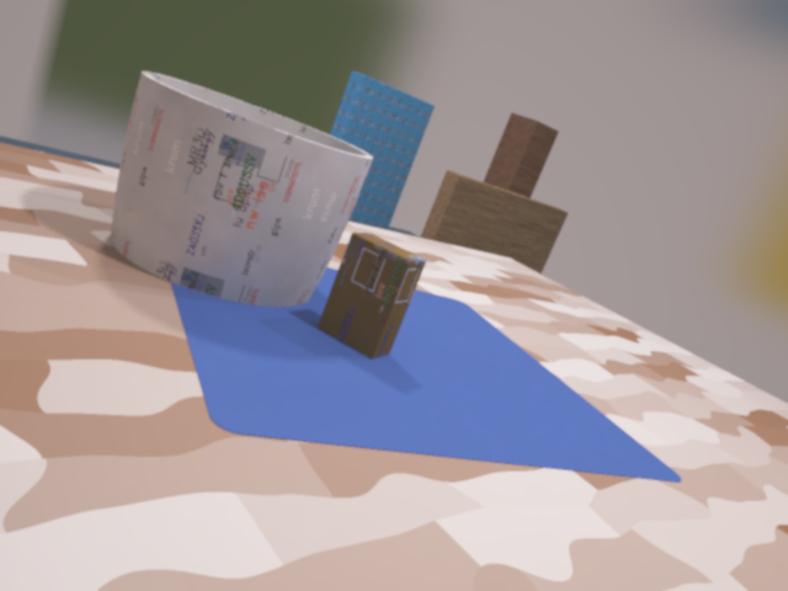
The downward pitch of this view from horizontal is 14 degrees.
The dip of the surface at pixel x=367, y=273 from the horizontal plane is 90 degrees.
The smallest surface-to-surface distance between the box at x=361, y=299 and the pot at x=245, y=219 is 2.3 centimetres.
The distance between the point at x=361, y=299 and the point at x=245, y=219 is 7.9 centimetres.
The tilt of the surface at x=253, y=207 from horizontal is 87 degrees.
